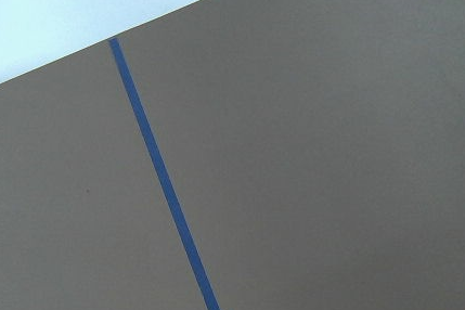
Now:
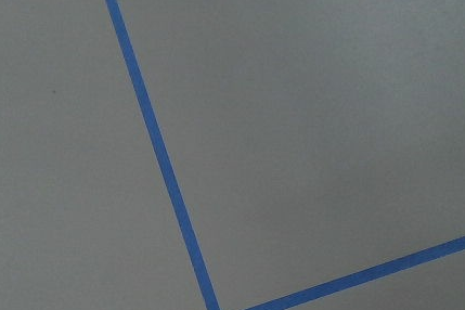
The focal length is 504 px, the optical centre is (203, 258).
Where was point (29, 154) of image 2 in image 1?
[69, 251]
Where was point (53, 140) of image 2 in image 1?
[90, 237]
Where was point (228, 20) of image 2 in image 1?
[244, 113]
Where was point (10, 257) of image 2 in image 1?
out of view
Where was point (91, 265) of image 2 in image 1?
out of view
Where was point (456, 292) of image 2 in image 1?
out of view
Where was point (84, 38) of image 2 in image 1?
[113, 140]
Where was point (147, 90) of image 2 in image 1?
[173, 185]
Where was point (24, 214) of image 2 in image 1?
[66, 307]
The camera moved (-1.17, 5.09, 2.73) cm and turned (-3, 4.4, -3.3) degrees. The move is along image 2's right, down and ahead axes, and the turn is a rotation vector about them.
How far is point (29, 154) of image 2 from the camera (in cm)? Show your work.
In image 1: (69, 251)
Lens distortion: small
Corrected for the turn = (69, 251) rotated by (3, -4.4, 3.3) degrees = (28, 215)
Shift in y = 215 - 154 = 61 px
Pixels from centre = 215 - 258 = -43 px
Depth = (focal length * move down - pixels from centre * move ahead) / shift = (504 * 5.09 - (-43) * 2.73) / 61 = (2565.36 - (-117.39)) / 61 = 2682.75 / 61 = 44.0 cm
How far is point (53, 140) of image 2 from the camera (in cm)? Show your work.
In image 1: (90, 237)
Lens distortion: small
Corrected for the turn = (90, 237) rotated by (3, -4.4, 3.3) degrees = (50, 202)
Shift in y = 202 - 140 = 62 px
Pixels from centre = 202 - 258 = -56 px
Depth = (focal length * move down - pixels from centre * move ahead) / shift = (504 * 5.09 - (-56) * 2.73) / 62 = (2565.36 - (-152.88)) / 62 = 2718.24 / 62 = 43.8 cm
